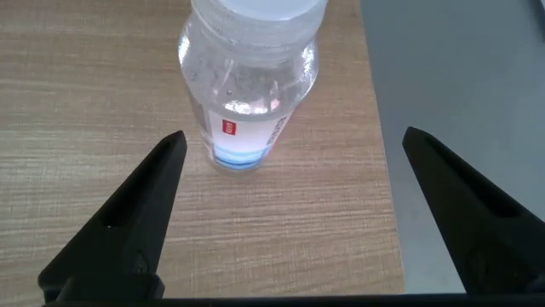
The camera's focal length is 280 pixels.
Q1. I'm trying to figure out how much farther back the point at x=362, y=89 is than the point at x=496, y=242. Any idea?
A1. 8.9 inches

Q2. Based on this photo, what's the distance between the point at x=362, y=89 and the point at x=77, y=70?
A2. 11.3 inches

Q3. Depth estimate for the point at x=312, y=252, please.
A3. 9.7 inches

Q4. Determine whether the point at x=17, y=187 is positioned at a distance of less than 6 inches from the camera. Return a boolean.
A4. False

